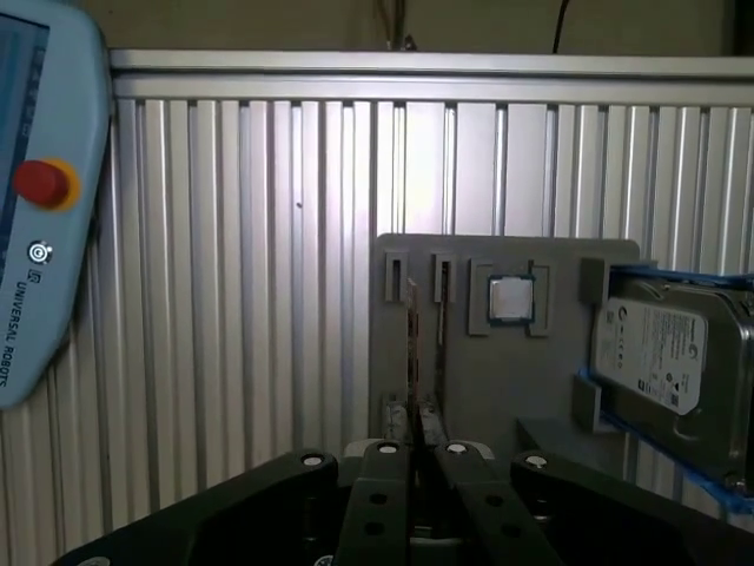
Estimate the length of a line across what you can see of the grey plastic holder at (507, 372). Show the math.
Physical span: about 16.5 cm
Edge pixels: (500, 446), (506, 237)
Span in pixels = sqrt((506 - 500)^2 + (446 - 237)^2) = 209 px
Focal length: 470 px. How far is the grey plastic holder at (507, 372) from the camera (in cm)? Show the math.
Distance from the camera = focal length * physical span / span in pixels = 470 * 16.5 / 209 = 37.1 cm
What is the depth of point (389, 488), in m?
0.093
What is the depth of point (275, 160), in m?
0.357
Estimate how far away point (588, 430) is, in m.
0.372
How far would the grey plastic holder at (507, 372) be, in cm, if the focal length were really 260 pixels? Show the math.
Distance from the camera = focal length * physical span / span in pixels = 260 * 16.5 / 209 = 20.5 cm
